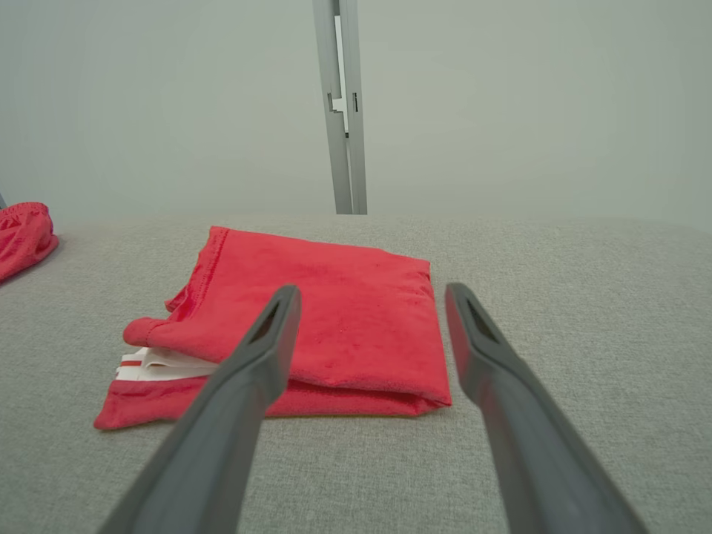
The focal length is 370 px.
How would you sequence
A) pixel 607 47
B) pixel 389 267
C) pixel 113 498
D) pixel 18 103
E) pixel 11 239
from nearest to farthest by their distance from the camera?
pixel 113 498 → pixel 389 267 → pixel 11 239 → pixel 607 47 → pixel 18 103

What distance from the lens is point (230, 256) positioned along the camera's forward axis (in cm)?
32.5

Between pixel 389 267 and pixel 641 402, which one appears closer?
pixel 641 402

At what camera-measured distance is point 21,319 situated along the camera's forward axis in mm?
344

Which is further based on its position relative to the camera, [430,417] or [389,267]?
[389,267]

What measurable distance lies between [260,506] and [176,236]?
0.377 metres

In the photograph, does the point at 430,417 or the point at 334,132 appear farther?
the point at 334,132

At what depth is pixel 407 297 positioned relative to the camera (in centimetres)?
27.4

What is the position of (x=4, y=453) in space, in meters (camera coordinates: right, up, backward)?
(-0.229, -0.122, -0.231)

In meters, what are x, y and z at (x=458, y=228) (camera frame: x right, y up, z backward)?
(0.128, 0.048, -0.452)

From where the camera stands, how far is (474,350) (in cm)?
8.5

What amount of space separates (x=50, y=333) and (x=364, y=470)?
304 mm

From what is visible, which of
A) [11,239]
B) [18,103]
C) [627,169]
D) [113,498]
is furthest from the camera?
[18,103]

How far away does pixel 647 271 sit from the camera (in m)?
0.350

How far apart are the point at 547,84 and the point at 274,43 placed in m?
0.522

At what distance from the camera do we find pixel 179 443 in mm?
61

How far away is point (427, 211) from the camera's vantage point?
81.5 cm

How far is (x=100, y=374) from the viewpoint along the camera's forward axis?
0.275 m

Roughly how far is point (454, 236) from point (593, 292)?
15.6 centimetres

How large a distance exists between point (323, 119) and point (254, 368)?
0.766m

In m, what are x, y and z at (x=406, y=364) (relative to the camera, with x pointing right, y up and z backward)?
(0.032, -0.061, -0.229)

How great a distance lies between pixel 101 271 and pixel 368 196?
54.5cm

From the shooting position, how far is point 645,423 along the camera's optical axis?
0.211m
